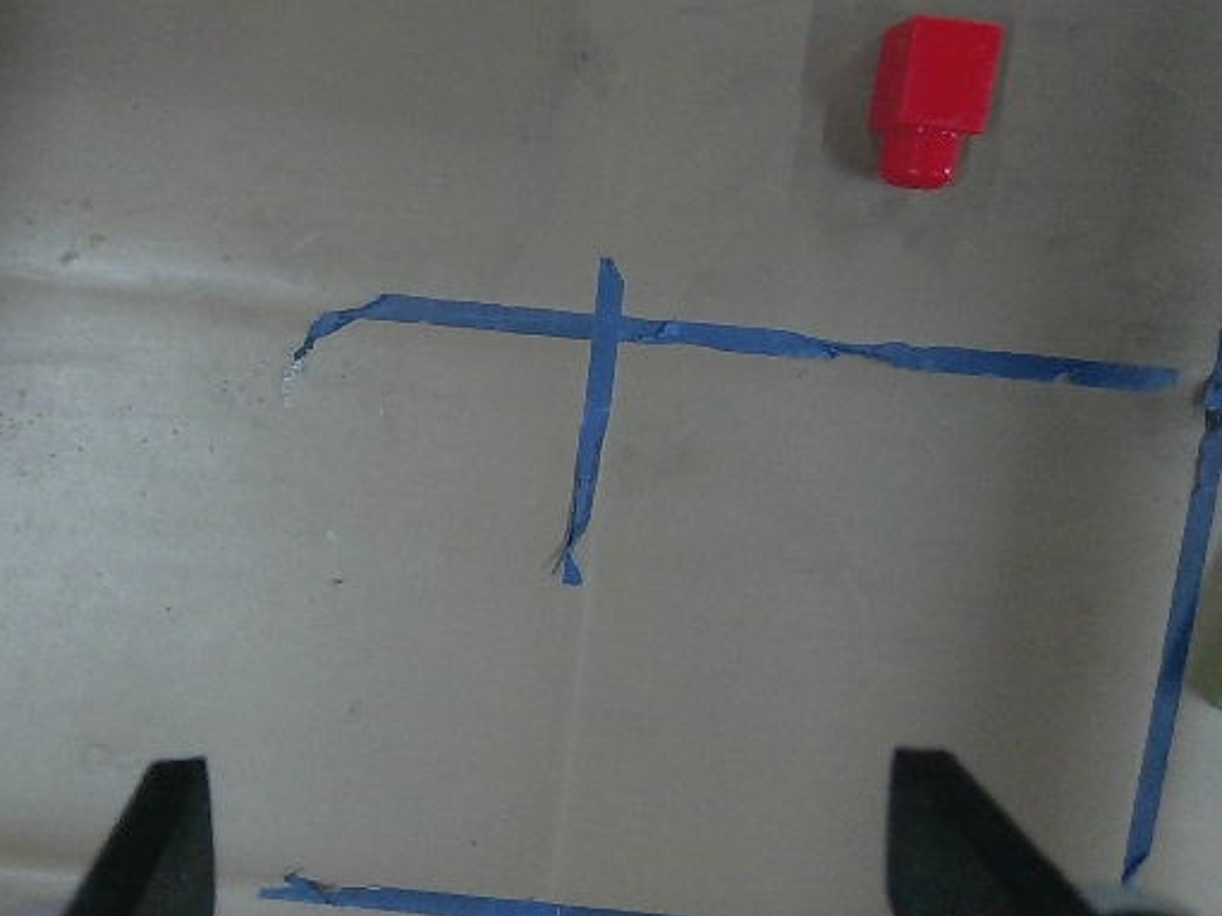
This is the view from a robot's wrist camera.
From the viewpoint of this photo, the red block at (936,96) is 38 cm away.
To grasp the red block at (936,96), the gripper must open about 4 cm.
